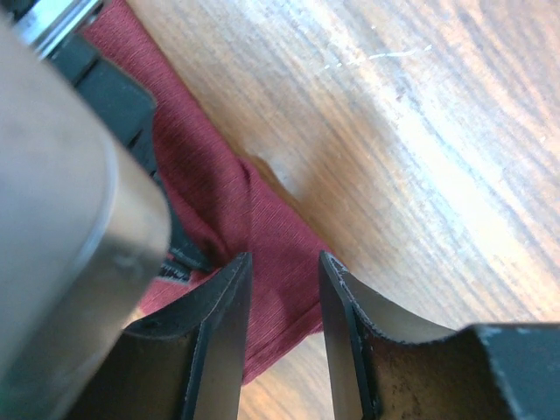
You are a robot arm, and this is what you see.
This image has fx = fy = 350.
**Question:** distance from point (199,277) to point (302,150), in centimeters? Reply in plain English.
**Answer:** Roughly 7.8 cm.

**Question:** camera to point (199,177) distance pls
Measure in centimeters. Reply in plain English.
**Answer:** 16.7 cm from the camera.

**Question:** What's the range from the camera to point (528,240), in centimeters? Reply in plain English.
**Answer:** I'd estimate 15.5 cm.

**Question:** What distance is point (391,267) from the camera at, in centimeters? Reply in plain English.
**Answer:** Roughly 16.9 cm from the viewpoint.

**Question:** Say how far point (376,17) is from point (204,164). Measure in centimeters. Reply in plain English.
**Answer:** Roughly 10.0 cm.

